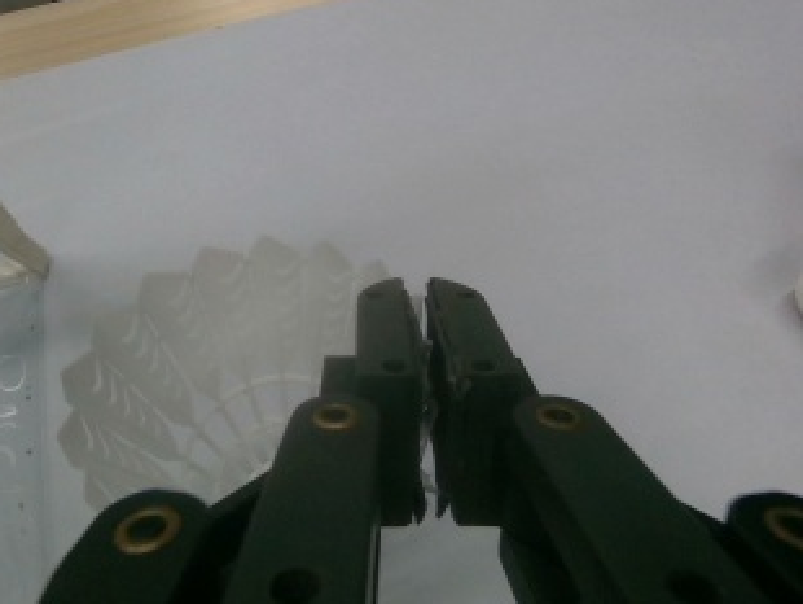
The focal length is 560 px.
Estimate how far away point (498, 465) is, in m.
0.078
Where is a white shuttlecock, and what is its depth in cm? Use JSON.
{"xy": [198, 359], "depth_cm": 17.8}
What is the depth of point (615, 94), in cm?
24.8
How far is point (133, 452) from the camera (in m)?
0.159
